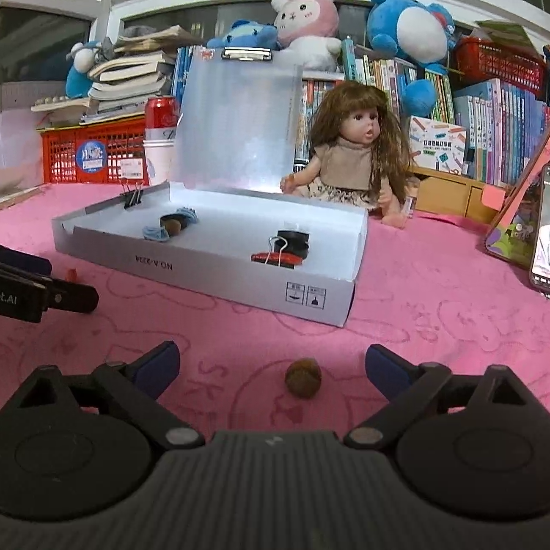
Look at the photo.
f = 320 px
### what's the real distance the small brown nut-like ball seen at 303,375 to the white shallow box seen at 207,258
about 11.0 cm

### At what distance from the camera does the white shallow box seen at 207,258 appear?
about 22.0 cm

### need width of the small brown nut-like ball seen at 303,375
about 1.9 cm

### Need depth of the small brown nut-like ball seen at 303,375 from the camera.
about 15.2 cm

